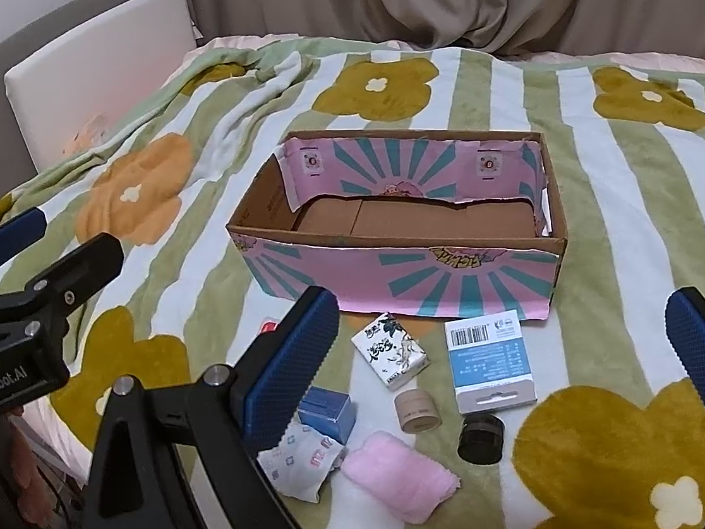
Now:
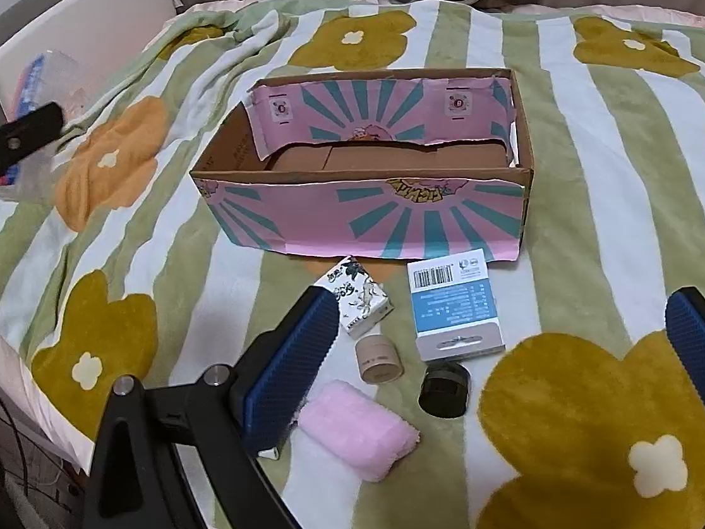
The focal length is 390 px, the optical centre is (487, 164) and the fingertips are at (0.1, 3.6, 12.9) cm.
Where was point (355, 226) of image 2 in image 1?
[394, 286]
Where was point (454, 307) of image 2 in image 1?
[490, 364]
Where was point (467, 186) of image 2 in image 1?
[505, 254]
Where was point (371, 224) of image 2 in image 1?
[410, 285]
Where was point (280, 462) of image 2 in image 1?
[320, 505]
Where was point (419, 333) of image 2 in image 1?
[457, 388]
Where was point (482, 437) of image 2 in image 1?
[518, 482]
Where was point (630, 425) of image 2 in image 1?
[654, 468]
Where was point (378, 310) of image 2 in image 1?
[416, 365]
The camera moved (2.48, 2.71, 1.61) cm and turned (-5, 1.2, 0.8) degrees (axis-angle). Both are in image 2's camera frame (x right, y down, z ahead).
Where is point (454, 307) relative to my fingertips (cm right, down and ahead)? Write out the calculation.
Match in image 1: (490, 364)
Lens distortion: too large to triangulate
Estimated depth ≈ 29.4 cm
Right of the camera ≈ -2.6 cm
Down from the camera ≈ 11.4 cm
Offset = (right, down, depth) − fingertips = (-2.6, 11.4, 29.4) − (0.1, 3.6, 12.9) = (-2.7, 7.8, 16.5) cm
If I closed now, would that point be between the fingertips? no
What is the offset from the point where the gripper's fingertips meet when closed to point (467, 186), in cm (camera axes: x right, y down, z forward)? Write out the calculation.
Match in image 1: (505, 254)
Lens distortion: small
Corrected for the turn = (505, 254) rotated by (5, -1.2, -0.8) degrees = (498, 219)
Shift in y = 219 − 186 = 33 px
Pixels from centre = 219 − 164 = 55 px
Depth = (focal length × move down − pixels from centre × move ahead) ÷ shift = (390 × 2.71 − 55 × 1.61) ÷ 33 = (1056.9 − 88.55) ÷ 33 = 968.35 ÷ 33 = 29.3 cm
Right of the camera = (x − centre x) × depth ÷ focal length = (467 − 487) × 29.3 ÷ 390 = -1.5 cm
Down from the camera = (y − centre y) × depth ÷ focal length = (186 − 164) × 29.3 ÷ 390 = 1.7 cm
Offset = (right, down, depth) − fingertips = (-1.5, 1.7, 29.3) − (0.1, 3.6, 12.9) = (-1.6, -1.9, 16.4) cm
If I closed now, would that point be between the fingertips? no
